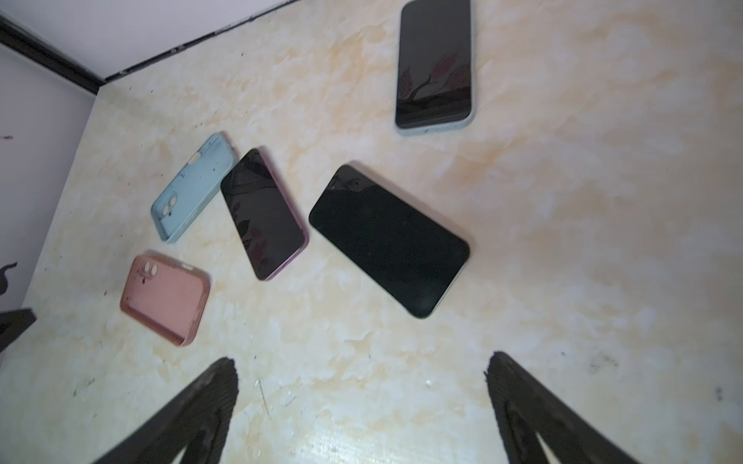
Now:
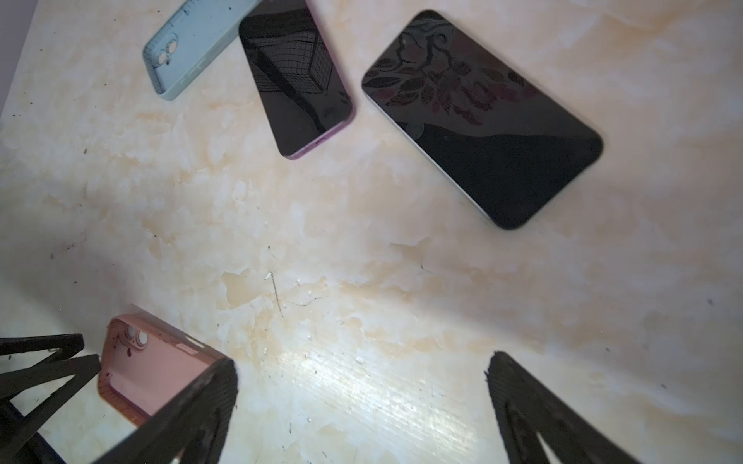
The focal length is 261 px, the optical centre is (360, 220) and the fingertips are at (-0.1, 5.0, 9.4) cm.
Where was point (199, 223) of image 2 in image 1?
[199, 344]
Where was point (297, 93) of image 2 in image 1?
[265, 230]
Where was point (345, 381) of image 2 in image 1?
out of view
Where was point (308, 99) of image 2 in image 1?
[273, 234]
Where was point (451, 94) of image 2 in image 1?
[368, 221]
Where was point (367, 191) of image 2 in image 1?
[323, 299]
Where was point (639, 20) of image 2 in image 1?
[477, 157]
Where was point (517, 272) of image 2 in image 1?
[436, 351]
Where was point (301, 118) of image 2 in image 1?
[269, 248]
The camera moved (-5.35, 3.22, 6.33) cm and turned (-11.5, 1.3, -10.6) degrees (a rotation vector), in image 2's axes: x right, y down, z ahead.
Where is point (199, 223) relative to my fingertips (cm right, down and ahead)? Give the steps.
In image 1: (199, 344)
Lens distortion: small, but non-square pixels can throw off triangulation
Depth by eye ≈ 24.3 cm
Right of the camera = (x - centre x) * depth / focal length = (199 - 360) * 24.3 / 261 = -15.0 cm
Down from the camera = (y - centre y) * depth / focal length = (223 - 220) * 24.3 / 261 = 0.3 cm
From the fingertips = (right, down, depth) - fingertips = (-15.0, 0.3, 24.3) - (-0.1, 5.0, 9.4) = (-14.9, -4.7, 14.9) cm
Between the fingers? no
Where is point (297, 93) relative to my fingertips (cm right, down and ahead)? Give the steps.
In image 1: (265, 230)
Lens distortion: small, but non-square pixels can throw off triangulation
Depth by eye ≈ 21.6 cm
Right of the camera ≈ -5.2 cm
Down from the camera ≈ -9.8 cm
From the fingertips = (right, down, depth) - fingertips = (-5.2, -9.8, 21.6) - (-0.1, 5.0, 9.4) = (-5.1, -14.8, 12.2) cm
Between the fingers? no
